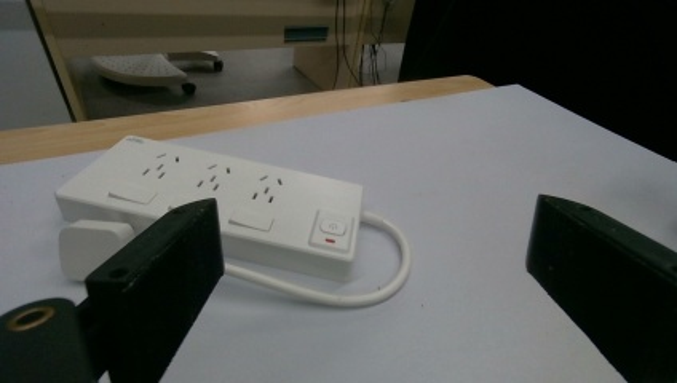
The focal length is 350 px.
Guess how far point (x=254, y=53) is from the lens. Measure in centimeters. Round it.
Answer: 224
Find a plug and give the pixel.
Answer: (x=91, y=243)
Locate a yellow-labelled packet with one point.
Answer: no yellow-labelled packet in this image
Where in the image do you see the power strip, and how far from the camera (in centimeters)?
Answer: (x=235, y=195), 27 cm
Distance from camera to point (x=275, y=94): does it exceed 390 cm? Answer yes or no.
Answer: no
